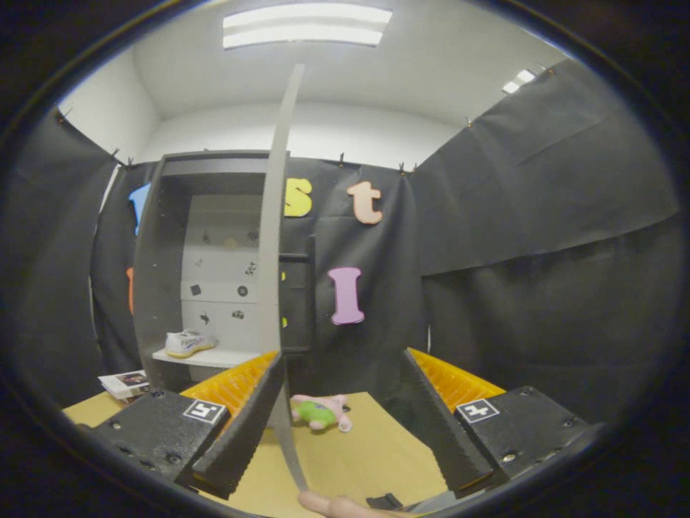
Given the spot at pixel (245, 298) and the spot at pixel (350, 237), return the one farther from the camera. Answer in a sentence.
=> It's the spot at pixel (350, 237).
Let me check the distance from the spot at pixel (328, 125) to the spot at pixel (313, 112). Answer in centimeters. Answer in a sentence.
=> The distance is about 21.3 centimetres.
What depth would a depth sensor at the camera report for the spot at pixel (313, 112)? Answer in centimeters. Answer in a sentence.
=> The depth is 144.2 centimetres.
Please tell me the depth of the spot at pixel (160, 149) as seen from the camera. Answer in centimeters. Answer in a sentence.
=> The spot at pixel (160, 149) sits about 114.9 centimetres away.
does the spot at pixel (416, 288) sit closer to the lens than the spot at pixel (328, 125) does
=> Yes.
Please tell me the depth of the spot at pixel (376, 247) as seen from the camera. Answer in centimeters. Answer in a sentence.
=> It's roughly 117.1 centimetres from the lens.
